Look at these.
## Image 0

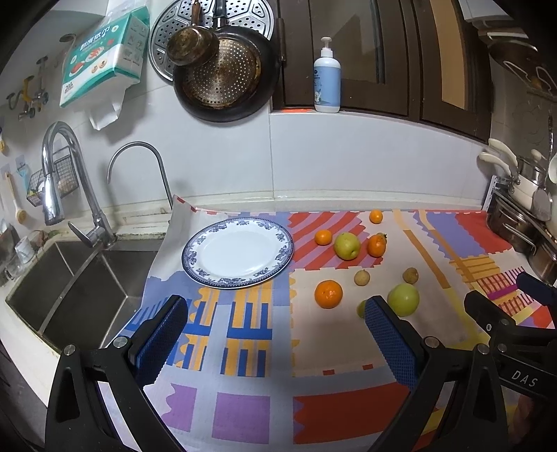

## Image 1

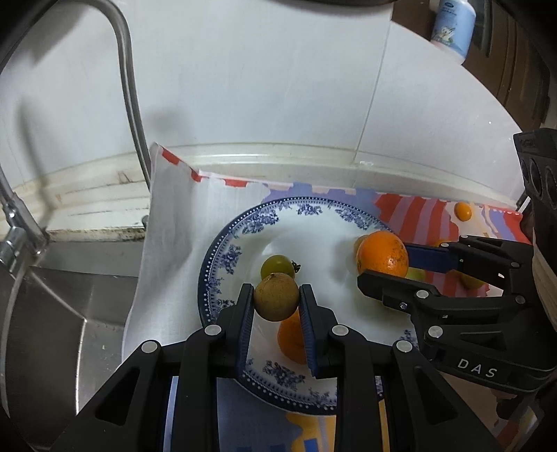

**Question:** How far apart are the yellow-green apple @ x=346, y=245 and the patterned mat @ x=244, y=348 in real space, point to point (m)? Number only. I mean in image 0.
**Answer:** 0.237

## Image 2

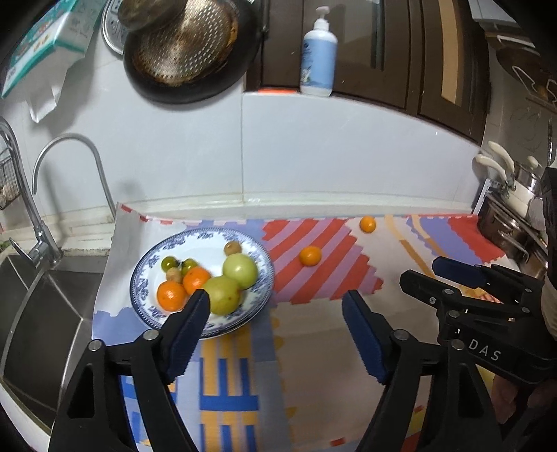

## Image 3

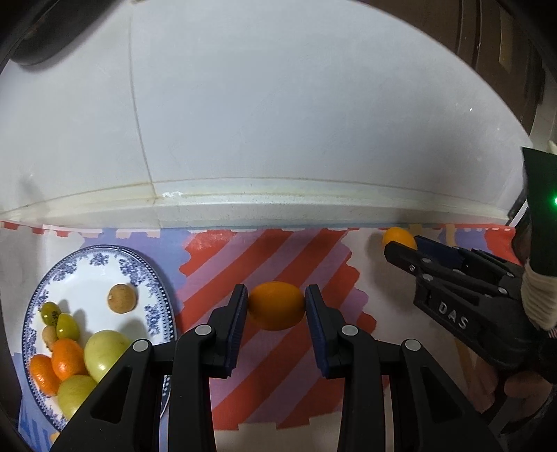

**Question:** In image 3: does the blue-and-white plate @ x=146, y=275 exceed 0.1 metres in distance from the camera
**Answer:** yes

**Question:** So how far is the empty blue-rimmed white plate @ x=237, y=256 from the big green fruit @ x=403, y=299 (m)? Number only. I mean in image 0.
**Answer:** 0.297

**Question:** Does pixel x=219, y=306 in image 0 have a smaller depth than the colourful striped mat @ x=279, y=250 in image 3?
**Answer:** no

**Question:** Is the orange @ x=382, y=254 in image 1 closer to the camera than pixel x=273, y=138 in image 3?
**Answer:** yes

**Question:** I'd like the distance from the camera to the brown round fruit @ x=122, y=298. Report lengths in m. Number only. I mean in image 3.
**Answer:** 0.143

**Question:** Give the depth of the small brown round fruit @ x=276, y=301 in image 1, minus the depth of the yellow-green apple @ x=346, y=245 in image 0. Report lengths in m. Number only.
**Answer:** -0.256

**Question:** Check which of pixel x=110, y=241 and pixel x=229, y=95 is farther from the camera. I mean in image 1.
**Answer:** pixel x=110, y=241

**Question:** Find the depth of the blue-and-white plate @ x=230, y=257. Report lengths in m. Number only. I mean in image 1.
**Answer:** 0.185

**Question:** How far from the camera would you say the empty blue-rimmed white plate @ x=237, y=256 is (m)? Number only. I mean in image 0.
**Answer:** 0.402

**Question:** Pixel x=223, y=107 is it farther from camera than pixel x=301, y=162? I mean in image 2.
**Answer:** no

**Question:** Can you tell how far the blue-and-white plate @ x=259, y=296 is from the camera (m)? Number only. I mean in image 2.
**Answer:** 0.267

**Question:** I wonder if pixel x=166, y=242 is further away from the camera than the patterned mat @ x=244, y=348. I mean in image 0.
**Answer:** yes

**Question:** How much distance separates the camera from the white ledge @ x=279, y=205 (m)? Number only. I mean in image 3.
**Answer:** 0.212

